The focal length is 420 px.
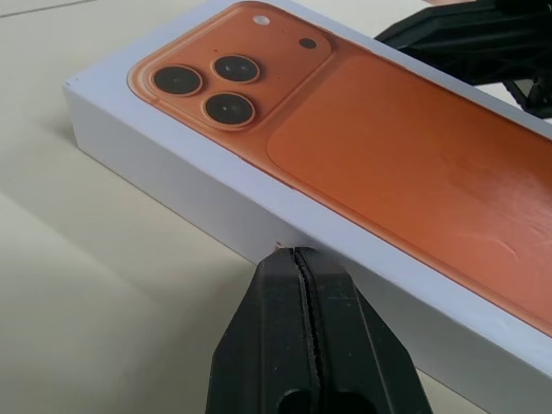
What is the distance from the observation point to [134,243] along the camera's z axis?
0.108 m

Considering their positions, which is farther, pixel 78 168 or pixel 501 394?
pixel 78 168

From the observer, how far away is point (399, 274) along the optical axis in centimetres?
8.9

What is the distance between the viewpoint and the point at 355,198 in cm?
10.0

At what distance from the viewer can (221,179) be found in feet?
0.320

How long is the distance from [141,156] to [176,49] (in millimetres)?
39

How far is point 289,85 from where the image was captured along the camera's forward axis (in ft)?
0.415

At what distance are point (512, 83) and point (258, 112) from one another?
119 millimetres

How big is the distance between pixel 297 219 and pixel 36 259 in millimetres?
64

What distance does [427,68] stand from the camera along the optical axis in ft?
0.477

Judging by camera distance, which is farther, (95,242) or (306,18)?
(306,18)

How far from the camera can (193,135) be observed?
0.105 meters

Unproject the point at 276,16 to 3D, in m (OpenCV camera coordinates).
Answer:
(0.000, -0.069, 0.152)

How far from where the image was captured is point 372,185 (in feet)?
0.342

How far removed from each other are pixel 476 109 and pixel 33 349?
0.143m

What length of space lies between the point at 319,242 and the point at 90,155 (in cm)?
7.9

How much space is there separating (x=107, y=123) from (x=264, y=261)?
5.8 cm

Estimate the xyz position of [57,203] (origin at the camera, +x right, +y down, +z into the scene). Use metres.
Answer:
(-0.060, -0.001, 0.111)

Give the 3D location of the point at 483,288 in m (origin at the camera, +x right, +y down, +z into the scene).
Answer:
(0.045, 0.018, 0.091)

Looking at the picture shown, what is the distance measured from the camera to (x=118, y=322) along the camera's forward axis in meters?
0.092

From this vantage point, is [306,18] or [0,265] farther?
[306,18]
